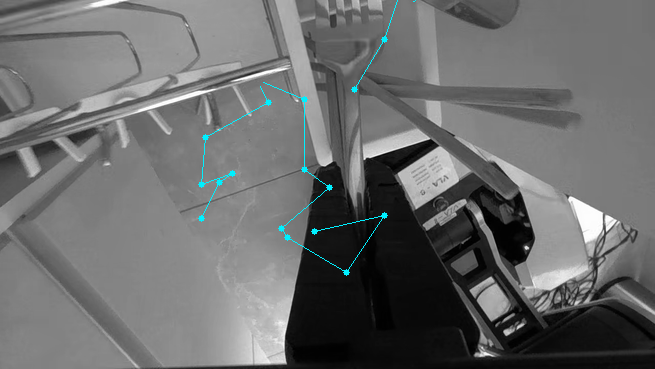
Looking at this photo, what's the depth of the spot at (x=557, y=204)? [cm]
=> 71.4 centimeters
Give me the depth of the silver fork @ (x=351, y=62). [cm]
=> 13.1 centimeters
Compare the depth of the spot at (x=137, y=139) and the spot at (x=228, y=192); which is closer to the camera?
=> the spot at (x=137, y=139)
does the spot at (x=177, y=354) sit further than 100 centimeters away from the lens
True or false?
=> false
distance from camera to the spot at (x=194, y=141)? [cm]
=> 75.2 centimeters
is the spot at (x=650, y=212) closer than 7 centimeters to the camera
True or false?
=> false
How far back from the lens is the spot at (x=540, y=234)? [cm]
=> 75.0 centimeters
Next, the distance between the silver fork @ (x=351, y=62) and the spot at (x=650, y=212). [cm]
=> 11.6 centimeters
